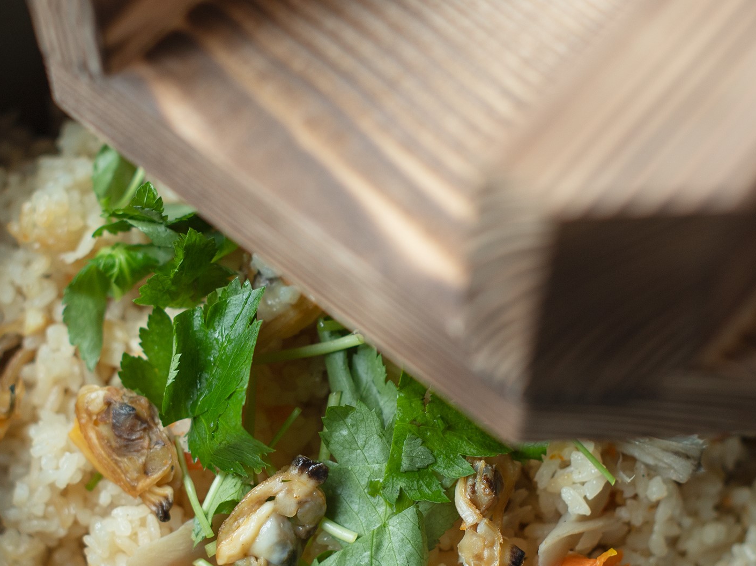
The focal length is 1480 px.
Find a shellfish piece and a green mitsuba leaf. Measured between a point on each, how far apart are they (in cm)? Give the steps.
Shellfish piece: pixel (128, 444), depth ≈ 23.2 cm
Green mitsuba leaf: pixel (204, 376), depth ≈ 21.9 cm
Offset in the image plane ≈ 1.6 cm
Depth offset = 23.2 − 21.9 = 1.3 cm
Straight-line distance = √(offset in the image plane² + depth offset²) = √(1.6² + 1.3²) = 2.1 cm
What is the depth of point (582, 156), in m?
0.13
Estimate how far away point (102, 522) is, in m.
0.24
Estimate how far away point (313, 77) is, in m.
0.15
